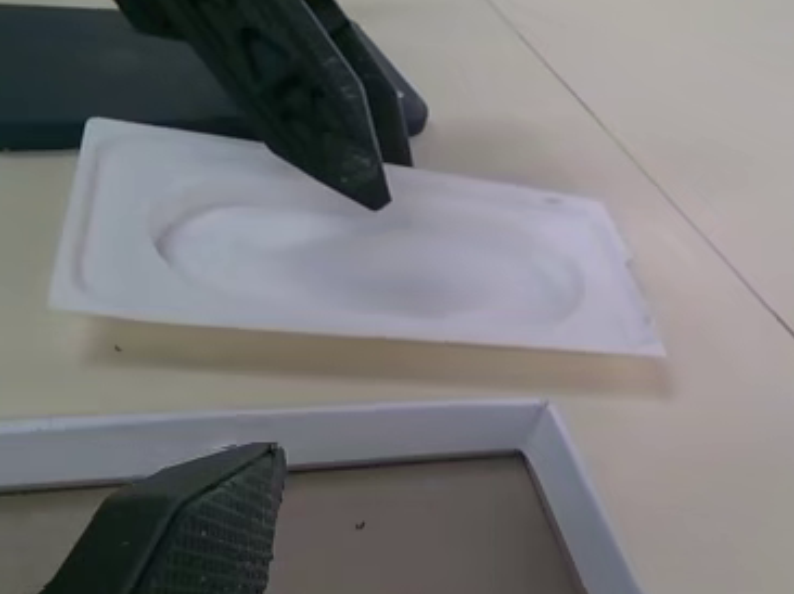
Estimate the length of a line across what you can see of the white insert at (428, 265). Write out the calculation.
Actual span ≈ 18.3 cm
Opposite edges: (68, 212), (641, 297)
Apparent span = √((641 − 68)² + (297 − 212)²) = 579 px
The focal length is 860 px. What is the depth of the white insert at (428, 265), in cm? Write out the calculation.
Distance from the camera = focal length × actual span / apparent span = 860 × 18.3 / 579 = 27.2 cm
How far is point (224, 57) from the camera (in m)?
0.235
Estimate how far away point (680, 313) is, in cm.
31.8
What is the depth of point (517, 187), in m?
0.324
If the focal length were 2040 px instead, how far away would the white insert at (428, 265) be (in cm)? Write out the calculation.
Distance from the camera = focal length × actual span / apparent span = 2040 × 18.3 / 579 = 64.5 cm
